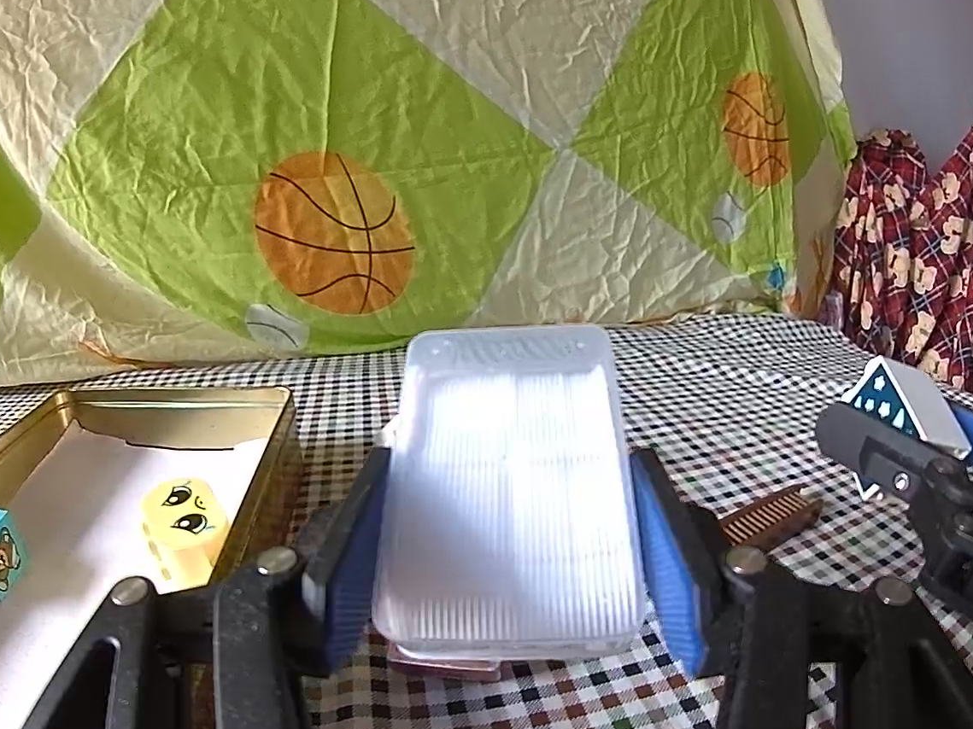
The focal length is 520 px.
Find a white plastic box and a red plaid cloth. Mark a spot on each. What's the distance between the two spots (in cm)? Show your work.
White plastic box: pixel (510, 555), depth ~ 9.5 cm
Red plaid cloth: pixel (952, 270), depth ~ 65.4 cm
Difference across the image ~ 76.7 cm
Depth difference = 65.4 - 9.5 = 55.9 cm
Total distance = sqrt(difference across the image**2 + depth difference**2) = sqrt(76.7**2 + 55.9**2) = 94.9 cm
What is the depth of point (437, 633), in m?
0.086
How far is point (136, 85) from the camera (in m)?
0.351
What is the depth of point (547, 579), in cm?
9.3
